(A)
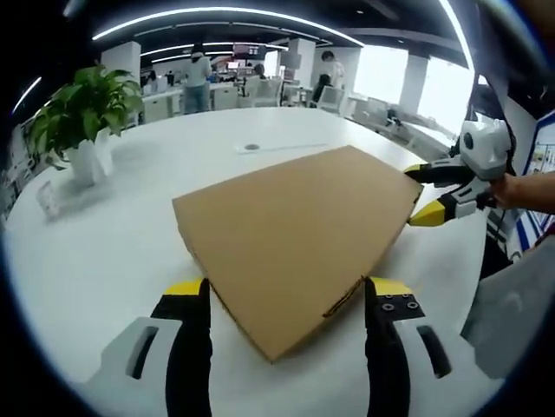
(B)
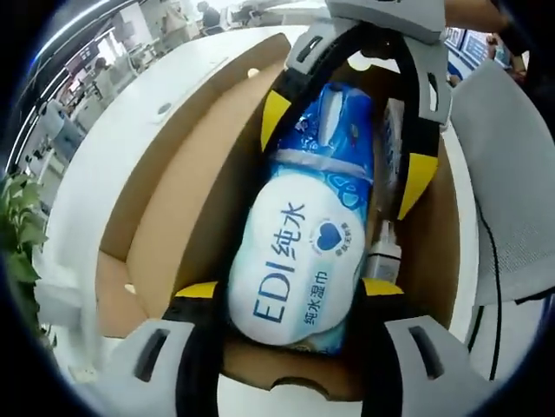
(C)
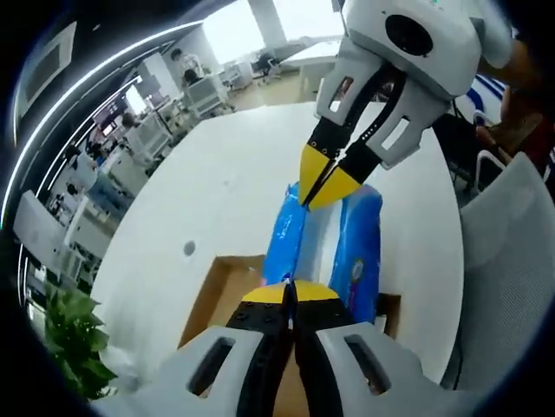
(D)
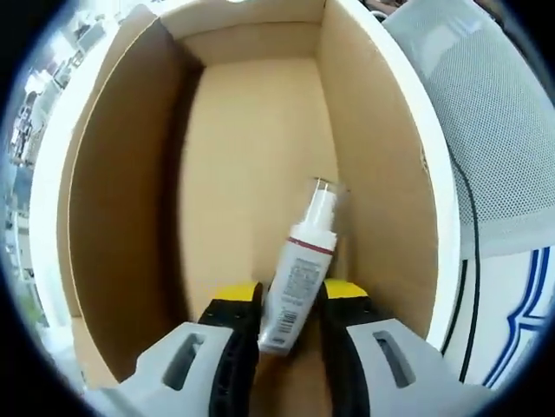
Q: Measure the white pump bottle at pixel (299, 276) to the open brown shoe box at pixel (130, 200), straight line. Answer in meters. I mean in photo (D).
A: Best guess: 0.120 metres.
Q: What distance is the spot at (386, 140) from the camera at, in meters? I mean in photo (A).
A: The spot at (386, 140) sits about 0.750 metres away.
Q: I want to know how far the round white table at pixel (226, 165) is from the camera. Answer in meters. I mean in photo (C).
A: Estimated at 0.572 metres.
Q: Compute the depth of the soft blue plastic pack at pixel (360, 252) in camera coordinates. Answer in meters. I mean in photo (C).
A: Somewhere near 0.127 metres.
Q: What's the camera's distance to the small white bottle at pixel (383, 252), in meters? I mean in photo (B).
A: Depth: 0.132 metres.
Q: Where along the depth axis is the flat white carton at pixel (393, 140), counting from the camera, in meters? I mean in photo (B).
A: About 0.147 metres from the camera.
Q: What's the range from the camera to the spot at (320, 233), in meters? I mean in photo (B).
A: That's 0.106 metres.
